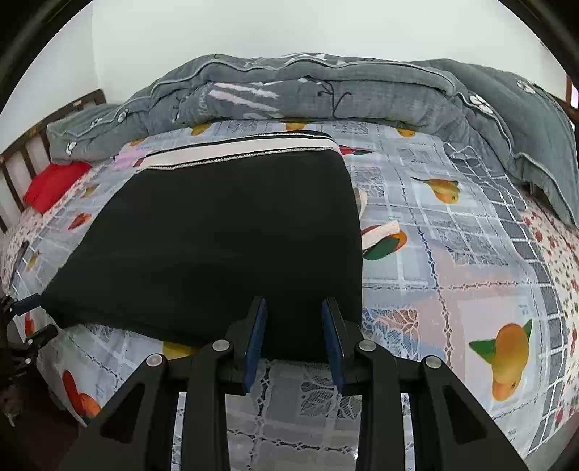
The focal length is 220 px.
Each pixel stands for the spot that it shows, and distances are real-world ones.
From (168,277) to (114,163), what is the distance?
61.7cm

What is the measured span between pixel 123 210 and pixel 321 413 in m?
0.286

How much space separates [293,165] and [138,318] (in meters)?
0.192

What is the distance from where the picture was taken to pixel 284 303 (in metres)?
0.131

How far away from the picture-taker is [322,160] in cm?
20.8

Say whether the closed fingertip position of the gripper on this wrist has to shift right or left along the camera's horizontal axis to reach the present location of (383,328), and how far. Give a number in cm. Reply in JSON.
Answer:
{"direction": "right", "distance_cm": 6.0}

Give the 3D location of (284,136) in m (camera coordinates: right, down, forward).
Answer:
(-0.011, -0.131, 0.244)

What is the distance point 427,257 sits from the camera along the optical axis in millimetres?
175

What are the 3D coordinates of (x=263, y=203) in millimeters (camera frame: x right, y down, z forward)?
(-25, -35, 179)

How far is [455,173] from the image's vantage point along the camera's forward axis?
30.2 cm

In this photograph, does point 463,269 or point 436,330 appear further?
point 463,269

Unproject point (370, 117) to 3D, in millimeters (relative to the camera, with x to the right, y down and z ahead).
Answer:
(168, -281, 409)

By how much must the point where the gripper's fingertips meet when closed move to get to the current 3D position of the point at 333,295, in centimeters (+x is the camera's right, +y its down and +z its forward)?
(2.3, -0.7, 0.2)

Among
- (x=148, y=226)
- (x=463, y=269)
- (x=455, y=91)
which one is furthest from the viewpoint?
(x=455, y=91)

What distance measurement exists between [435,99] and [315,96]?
26.0 cm

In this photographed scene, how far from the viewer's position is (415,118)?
36.7 centimetres

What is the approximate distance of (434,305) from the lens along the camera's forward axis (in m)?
0.141

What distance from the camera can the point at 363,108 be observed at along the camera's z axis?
386 mm

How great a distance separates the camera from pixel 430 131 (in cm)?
37.8

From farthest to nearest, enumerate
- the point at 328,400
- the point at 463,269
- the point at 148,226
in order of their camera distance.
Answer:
the point at 148,226
the point at 463,269
the point at 328,400

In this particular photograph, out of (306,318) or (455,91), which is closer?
(306,318)

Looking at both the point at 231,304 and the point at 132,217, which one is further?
the point at 132,217

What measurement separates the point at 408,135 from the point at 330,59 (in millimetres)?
246

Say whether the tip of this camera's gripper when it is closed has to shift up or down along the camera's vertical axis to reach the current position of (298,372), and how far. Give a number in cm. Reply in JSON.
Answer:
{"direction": "down", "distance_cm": 4.1}

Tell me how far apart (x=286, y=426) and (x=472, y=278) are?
18.9 cm

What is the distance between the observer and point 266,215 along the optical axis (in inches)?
6.74

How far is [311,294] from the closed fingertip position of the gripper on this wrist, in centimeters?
1.3
